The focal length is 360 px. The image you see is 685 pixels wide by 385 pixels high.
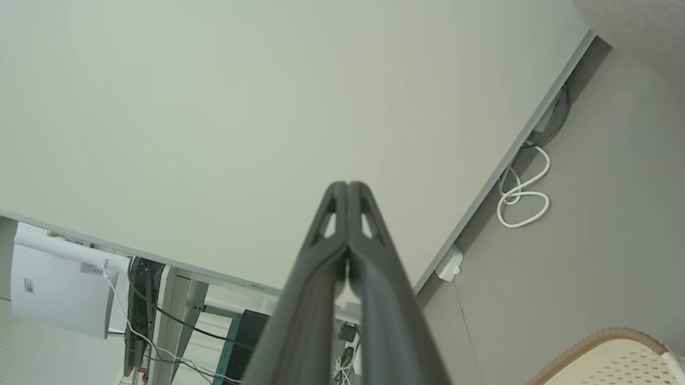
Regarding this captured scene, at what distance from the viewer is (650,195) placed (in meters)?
0.522

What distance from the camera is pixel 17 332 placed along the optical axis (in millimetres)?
2409

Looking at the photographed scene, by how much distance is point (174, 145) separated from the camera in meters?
0.768

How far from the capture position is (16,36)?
63.6 centimetres

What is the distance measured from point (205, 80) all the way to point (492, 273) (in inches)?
30.05

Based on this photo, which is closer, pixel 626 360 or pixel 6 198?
pixel 626 360

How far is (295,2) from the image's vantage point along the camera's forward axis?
2.000 ft

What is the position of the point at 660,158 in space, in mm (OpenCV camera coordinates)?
(494, -52, 517)

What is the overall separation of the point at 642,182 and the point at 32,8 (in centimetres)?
109.5

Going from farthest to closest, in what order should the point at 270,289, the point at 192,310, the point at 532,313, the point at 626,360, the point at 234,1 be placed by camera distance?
the point at 192,310 → the point at 270,289 → the point at 532,313 → the point at 234,1 → the point at 626,360

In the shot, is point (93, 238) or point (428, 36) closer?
point (428, 36)

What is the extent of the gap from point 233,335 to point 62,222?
1.411m

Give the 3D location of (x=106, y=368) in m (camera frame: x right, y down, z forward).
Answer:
(-1.596, 1.189, 2.407)

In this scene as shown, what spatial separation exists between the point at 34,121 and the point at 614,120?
1164 mm

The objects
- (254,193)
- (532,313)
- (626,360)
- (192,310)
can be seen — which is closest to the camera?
(626,360)

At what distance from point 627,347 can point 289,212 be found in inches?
26.59

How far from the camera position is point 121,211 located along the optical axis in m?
0.871

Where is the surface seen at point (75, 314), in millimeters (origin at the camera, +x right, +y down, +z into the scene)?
(-918, 422, 1218)

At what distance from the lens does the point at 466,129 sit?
744 millimetres

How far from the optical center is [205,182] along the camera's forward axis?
2.697ft

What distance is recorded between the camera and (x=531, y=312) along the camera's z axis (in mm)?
684

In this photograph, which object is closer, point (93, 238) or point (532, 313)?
point (532, 313)

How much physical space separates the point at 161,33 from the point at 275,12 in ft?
0.715
